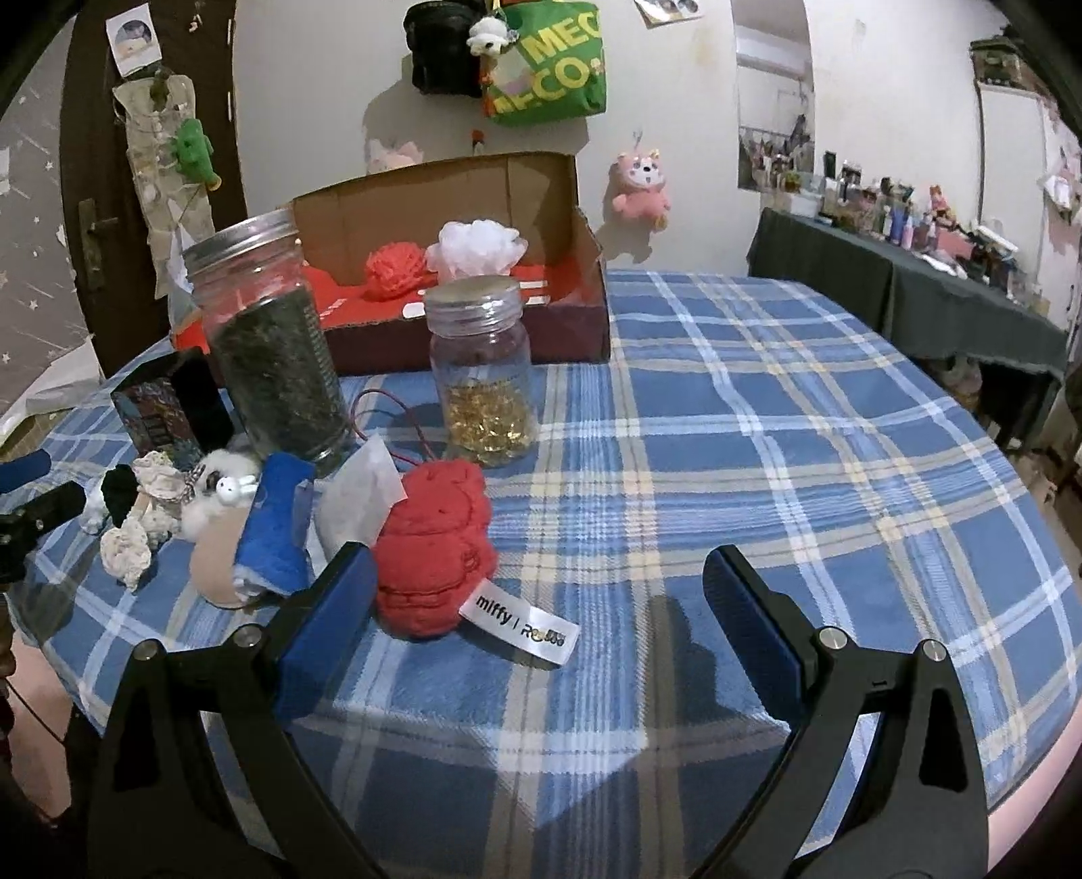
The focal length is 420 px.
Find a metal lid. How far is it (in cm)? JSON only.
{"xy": [486, 303], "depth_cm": 15.1}
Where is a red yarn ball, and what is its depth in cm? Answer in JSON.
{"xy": [396, 270], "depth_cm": 38.1}
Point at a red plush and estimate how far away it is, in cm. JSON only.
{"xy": [433, 550], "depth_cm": 11.8}
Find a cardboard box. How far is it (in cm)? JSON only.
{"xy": [524, 191], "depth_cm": 41.4}
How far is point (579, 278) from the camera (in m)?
0.340
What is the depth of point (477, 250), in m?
0.364
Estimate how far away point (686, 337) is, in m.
0.290
